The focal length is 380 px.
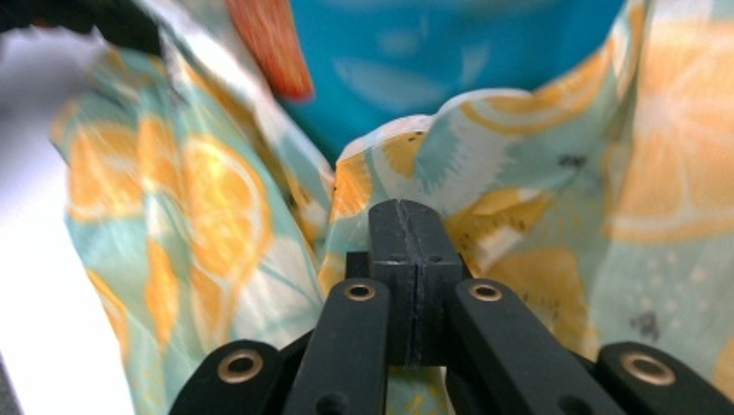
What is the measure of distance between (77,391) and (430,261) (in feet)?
0.386

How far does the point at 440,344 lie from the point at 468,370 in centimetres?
1.4

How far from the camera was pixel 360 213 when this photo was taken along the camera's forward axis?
0.118 metres

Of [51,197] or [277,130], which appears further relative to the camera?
[51,197]

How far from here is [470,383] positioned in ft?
0.217

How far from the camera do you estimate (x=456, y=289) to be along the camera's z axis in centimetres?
7.2

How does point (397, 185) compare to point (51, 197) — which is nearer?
point (397, 185)

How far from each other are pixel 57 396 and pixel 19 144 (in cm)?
12.1

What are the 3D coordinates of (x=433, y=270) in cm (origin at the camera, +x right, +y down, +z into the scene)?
(1.4, 1.3, 7.8)

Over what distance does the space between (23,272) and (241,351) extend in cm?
13.1

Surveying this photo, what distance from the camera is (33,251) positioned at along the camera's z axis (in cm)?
14.0

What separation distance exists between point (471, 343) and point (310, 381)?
28mm

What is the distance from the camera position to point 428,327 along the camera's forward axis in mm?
81

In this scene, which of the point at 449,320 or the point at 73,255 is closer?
the point at 449,320

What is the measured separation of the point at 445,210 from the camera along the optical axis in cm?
10.7

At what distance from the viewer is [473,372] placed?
6.5 cm

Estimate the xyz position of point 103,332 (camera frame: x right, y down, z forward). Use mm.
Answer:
(-88, 42, 124)

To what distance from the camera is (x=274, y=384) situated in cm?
5.3

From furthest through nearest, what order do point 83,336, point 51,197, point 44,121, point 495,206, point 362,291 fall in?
point 44,121 > point 51,197 > point 83,336 > point 495,206 > point 362,291

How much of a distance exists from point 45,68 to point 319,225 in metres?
0.190

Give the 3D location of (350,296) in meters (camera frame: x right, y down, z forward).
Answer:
(-0.003, 0.017, 0.070)

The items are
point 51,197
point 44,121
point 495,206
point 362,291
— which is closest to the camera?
point 362,291

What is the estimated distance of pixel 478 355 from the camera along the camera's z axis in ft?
0.198
